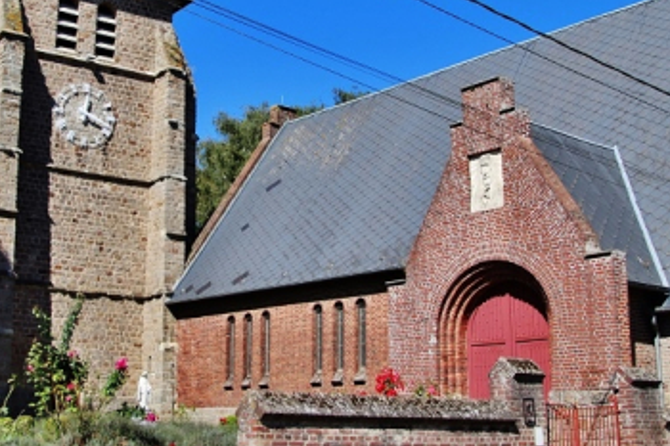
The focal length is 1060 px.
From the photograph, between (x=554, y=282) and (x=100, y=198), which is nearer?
(x=554, y=282)

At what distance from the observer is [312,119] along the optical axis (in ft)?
112

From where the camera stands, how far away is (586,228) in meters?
18.8

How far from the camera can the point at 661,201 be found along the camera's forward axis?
2191 centimetres

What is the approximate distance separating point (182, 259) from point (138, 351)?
3.08 meters

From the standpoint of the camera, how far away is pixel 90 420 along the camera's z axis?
12588 millimetres

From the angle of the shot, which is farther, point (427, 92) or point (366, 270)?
point (427, 92)

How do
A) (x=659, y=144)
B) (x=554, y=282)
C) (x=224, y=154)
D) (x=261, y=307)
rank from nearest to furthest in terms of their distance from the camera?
(x=554, y=282)
(x=659, y=144)
(x=261, y=307)
(x=224, y=154)

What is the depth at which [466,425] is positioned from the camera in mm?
13748

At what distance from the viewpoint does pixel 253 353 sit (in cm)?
2794

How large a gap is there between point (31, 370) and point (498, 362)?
6.44 m

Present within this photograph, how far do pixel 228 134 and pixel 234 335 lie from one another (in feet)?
88.4

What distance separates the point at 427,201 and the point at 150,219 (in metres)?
11.4

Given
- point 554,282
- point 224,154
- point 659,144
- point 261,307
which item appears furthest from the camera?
point 224,154

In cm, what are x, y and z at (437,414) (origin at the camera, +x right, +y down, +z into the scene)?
(124, 234, 1333)

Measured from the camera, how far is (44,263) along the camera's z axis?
3066 cm

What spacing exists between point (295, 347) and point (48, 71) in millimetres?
12016

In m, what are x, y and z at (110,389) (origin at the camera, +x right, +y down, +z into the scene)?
(-3.07, 2.27, 14.45)

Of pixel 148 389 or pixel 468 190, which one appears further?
pixel 148 389

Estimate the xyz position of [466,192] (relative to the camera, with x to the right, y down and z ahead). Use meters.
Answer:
(2.54, -0.61, 20.99)

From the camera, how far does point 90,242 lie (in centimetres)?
3180

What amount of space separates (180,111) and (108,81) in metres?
2.50

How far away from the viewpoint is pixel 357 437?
12.4 meters
